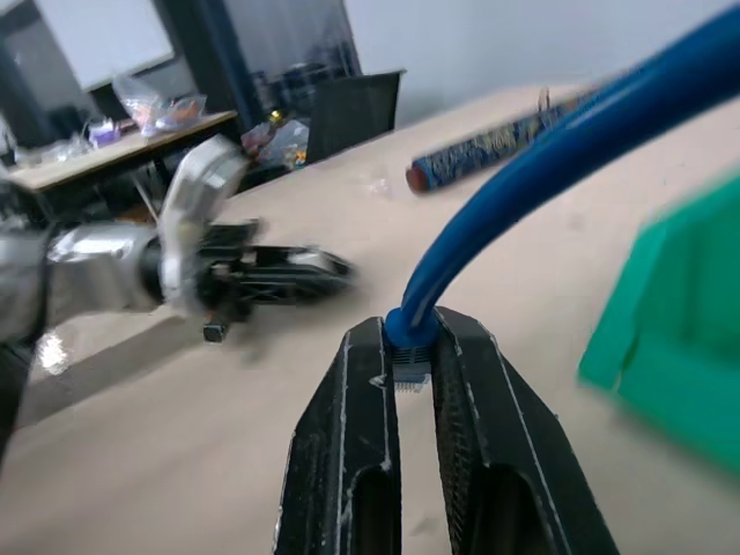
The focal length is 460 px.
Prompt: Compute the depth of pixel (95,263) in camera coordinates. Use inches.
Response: 11.7 in or so.

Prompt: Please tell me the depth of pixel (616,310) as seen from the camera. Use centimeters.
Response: I'd say 15.6 cm.

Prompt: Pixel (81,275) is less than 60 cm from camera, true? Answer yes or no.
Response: Yes.

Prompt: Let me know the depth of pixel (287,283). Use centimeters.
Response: About 29.9 cm.

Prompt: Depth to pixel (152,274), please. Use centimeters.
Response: It's about 30.2 cm away.

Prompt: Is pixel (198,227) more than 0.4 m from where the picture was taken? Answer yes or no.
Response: No.

